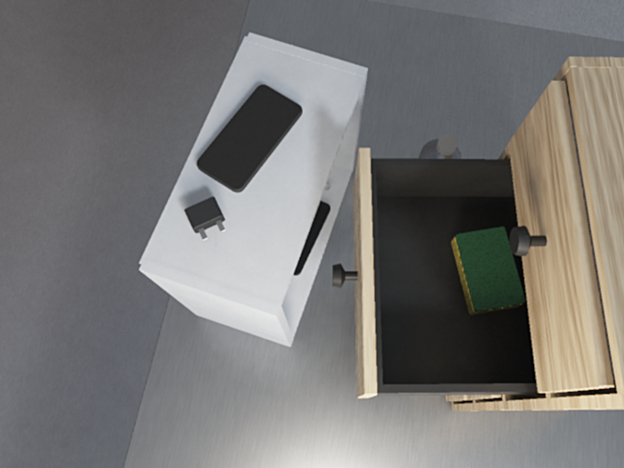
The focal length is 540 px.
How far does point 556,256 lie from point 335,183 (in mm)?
563

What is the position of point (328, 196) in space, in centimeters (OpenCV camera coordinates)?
(2.9, -6.7, 97.1)

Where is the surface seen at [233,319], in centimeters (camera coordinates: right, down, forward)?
(-11.4, 12.5, 80.2)

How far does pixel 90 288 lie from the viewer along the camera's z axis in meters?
1.70

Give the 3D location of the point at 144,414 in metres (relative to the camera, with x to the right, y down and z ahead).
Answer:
(-0.264, 0.285, 0.875)

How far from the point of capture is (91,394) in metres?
1.60

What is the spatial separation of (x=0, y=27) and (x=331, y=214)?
170.0 cm

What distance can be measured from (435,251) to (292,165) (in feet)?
0.68

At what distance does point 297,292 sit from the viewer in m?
0.92

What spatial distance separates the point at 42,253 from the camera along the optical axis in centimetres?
173.7

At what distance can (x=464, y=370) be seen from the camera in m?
0.62

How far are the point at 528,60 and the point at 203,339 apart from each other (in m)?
0.82

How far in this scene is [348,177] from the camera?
3.221 feet

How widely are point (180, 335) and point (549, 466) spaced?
627 millimetres

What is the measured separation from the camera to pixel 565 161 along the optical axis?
0.44 meters

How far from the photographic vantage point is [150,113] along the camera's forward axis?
1.89 metres

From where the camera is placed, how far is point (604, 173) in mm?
421

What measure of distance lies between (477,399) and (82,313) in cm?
131.2
